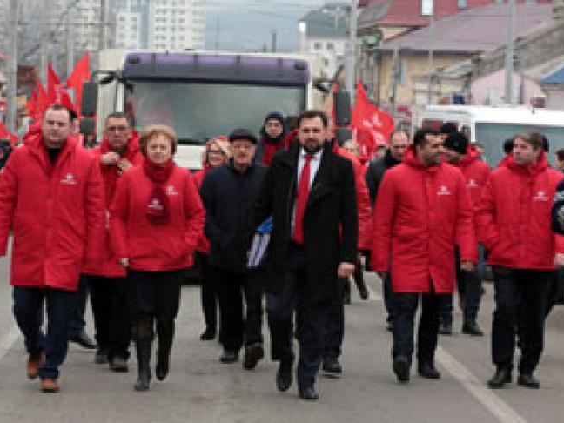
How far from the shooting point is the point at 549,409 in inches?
421

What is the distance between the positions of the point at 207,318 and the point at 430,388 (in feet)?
9.26

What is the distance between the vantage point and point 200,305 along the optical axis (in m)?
16.5

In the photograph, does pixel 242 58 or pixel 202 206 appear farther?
pixel 242 58

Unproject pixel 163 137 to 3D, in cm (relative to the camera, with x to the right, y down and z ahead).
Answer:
(-79, -50, 1096)

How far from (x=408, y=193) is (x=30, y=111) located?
3341 centimetres

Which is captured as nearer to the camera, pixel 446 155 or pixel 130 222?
pixel 130 222

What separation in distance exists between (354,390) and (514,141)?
7.20ft

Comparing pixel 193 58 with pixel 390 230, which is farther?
pixel 193 58

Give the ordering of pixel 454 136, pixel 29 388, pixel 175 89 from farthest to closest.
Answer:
pixel 175 89, pixel 454 136, pixel 29 388

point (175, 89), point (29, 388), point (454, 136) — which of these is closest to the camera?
point (29, 388)

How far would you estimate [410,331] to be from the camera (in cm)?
1156

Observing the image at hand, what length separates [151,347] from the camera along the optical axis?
36.1 ft

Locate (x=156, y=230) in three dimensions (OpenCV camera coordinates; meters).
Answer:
(-0.84, 0.13, 11.02)

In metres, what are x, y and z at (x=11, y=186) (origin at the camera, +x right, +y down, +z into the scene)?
(-1.75, -0.16, 10.60)

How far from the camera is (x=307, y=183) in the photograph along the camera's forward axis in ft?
35.2

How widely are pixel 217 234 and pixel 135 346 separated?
3.86ft

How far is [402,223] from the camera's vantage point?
11660mm

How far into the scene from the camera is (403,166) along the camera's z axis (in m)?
11.8

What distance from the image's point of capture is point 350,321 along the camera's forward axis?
51.2 feet

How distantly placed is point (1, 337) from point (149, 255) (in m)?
3.18

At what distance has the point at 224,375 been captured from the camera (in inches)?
463

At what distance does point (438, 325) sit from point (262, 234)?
1757 millimetres
